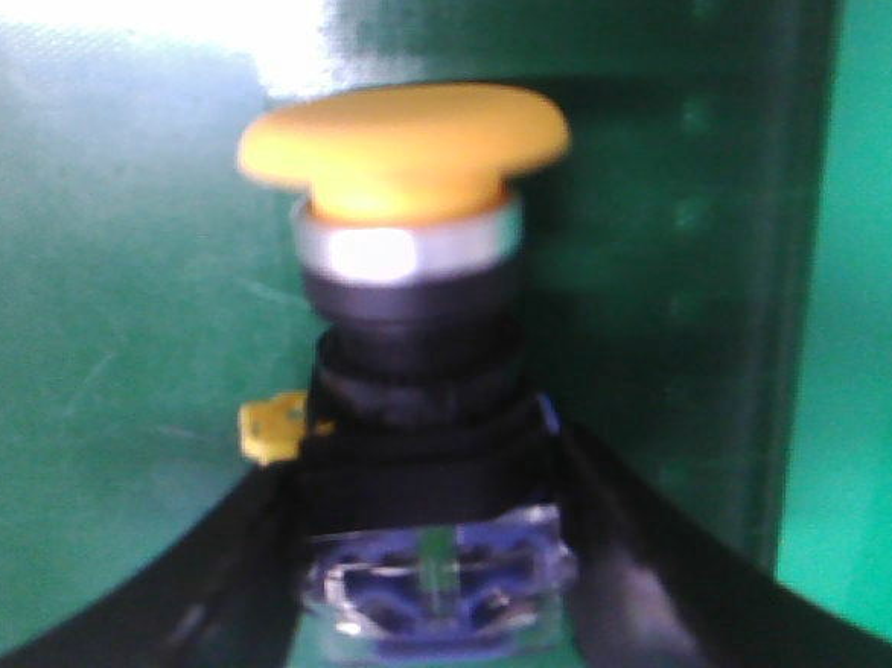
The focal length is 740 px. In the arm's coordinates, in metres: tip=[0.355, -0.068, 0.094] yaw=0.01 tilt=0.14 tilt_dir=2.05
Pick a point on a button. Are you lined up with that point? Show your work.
Button: at (405, 242)
Where the gripper would land: (438, 489)
Error right in the image ≈ -0.002 m
Error up in the image ≈ 0.045 m
Image right, in the arm's axes = (cos(yaw), sin(yaw)) = (cos(0.01), sin(0.01)) = (1.000, 0.010)
Image up, in the arm's axes = (-sin(yaw), cos(yaw)) = (-0.010, 1.000)
Move = error right × image right + error up × image up = -0.002 × (1.000, 0.010) + 0.045 × (-0.010, 1.000) = (-0.002, 0.045) m
Target = tip + move = (0.355, -0.068) + (-0.002, 0.045) = (0.353, -0.023) m
Length of the move = √((-0.002)² + 0.045²) = 0.045 m
Lined up (within 0.02 m)? 0.045 ≥ 0.02, so no
